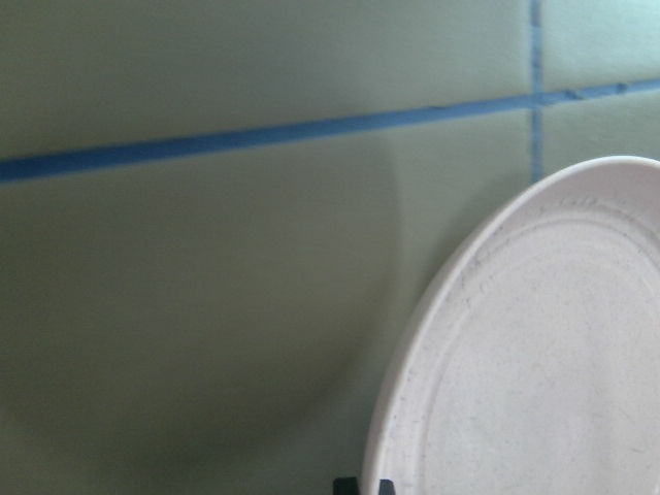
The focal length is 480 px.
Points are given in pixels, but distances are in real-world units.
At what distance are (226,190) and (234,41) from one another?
7.2cm

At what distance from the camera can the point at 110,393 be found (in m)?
0.225

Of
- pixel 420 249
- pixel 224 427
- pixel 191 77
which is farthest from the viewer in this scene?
pixel 420 249

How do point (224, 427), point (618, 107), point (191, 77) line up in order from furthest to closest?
point (618, 107), point (224, 427), point (191, 77)

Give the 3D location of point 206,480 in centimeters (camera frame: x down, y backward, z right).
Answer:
(11.8, -24.6, -6.4)

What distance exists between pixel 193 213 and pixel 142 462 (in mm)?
124

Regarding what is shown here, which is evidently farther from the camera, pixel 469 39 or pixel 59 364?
pixel 469 39

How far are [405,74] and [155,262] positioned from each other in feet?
0.569

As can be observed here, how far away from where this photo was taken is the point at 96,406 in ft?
0.729

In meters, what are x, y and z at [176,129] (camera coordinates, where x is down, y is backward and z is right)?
(-0.057, -0.227, -0.073)

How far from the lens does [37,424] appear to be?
212 mm

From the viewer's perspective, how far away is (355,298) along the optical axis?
0.896 ft

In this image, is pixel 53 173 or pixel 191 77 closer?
pixel 53 173

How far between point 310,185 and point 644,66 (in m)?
0.302

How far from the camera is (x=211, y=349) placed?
243 mm

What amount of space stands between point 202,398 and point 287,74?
0.171 metres

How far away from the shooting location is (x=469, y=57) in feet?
0.975

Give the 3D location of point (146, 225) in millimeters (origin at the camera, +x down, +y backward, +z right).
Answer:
(-12, -225, -86)

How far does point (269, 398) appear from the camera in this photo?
0.258 metres

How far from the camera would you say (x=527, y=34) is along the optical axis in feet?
1.037

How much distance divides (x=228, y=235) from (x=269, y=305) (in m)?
0.043

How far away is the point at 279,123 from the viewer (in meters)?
0.248
